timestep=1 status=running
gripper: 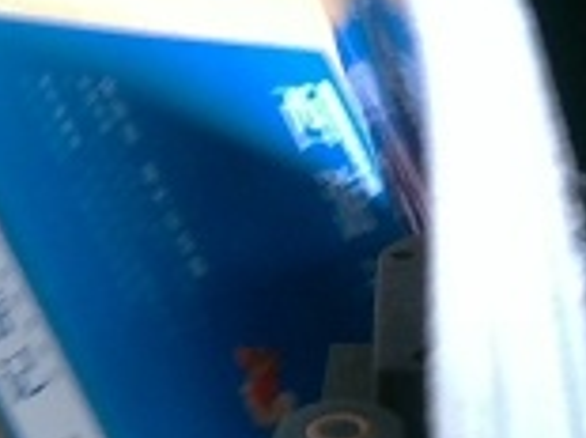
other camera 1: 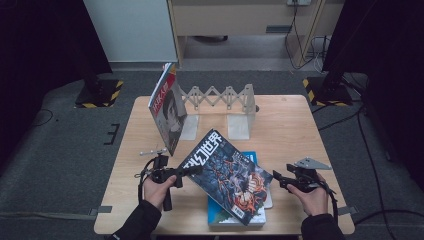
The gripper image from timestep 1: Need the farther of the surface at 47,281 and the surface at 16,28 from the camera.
the surface at 16,28
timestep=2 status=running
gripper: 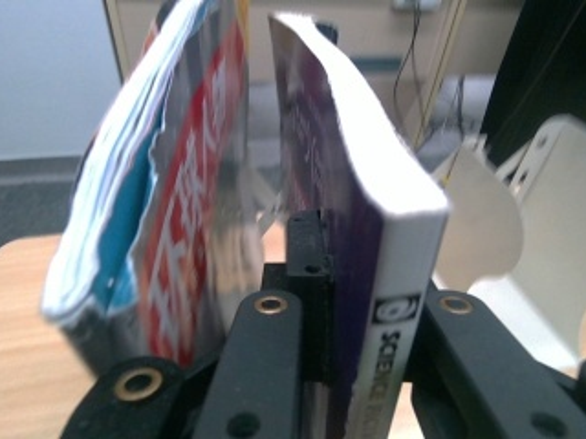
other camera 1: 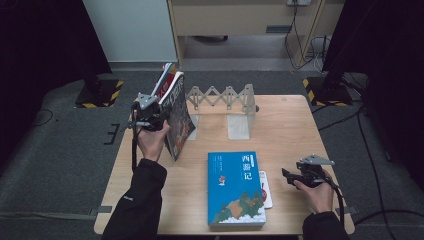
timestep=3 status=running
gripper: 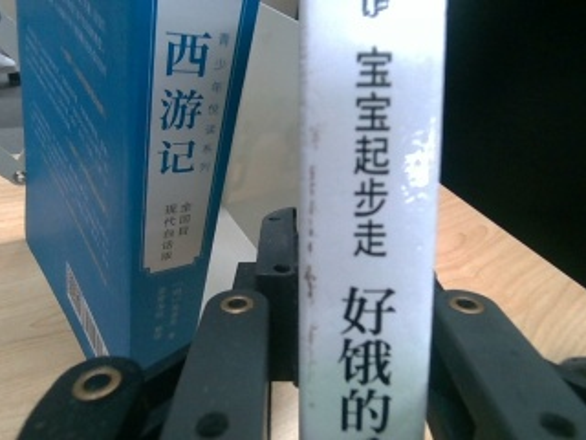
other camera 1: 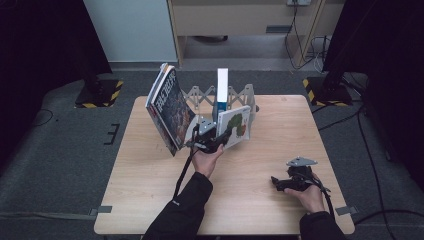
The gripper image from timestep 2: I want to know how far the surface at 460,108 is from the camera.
75 inches
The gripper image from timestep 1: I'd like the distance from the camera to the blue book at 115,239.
8 inches
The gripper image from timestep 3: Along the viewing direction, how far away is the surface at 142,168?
4 inches
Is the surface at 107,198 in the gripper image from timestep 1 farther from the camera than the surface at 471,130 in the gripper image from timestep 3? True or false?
false
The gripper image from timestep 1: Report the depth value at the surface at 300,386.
9 inches
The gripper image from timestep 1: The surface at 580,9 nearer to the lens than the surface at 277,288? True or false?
false
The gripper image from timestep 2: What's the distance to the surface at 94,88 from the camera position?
53 inches
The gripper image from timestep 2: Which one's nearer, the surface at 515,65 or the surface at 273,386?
the surface at 273,386
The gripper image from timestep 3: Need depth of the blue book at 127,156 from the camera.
4 inches
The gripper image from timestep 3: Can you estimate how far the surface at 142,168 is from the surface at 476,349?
3 inches
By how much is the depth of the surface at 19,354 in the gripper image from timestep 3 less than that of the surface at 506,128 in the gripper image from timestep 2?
46 inches
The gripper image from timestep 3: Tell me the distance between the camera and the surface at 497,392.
2 inches
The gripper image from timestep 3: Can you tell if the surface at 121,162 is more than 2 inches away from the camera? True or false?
true
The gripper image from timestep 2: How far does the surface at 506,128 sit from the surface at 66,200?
63 inches
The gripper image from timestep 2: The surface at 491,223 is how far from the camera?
12 inches
